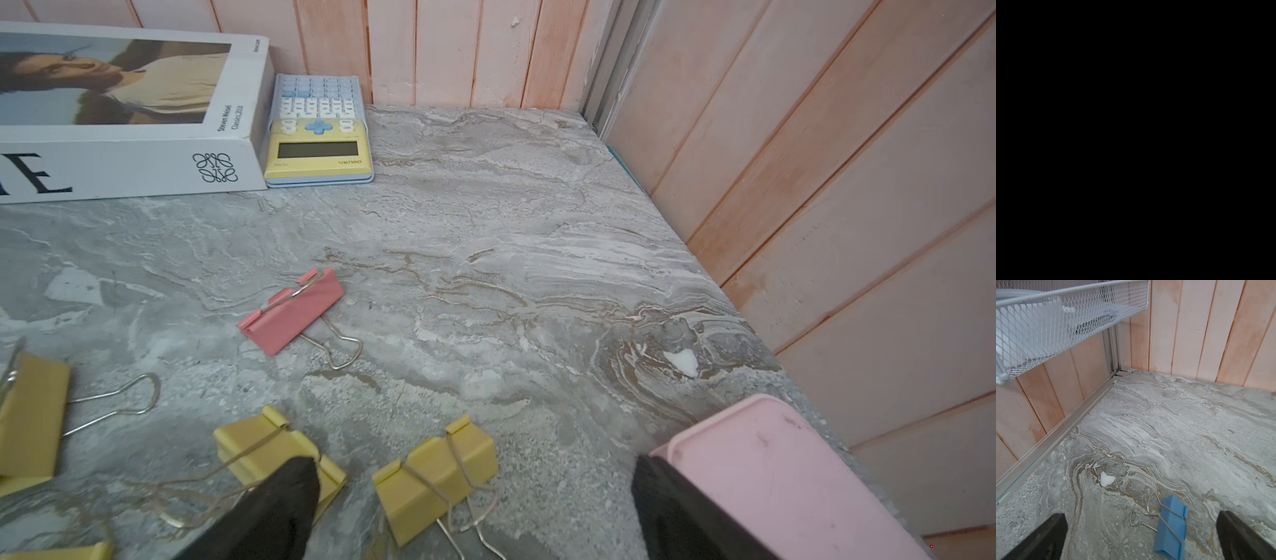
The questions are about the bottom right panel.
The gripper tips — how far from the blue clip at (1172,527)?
3in

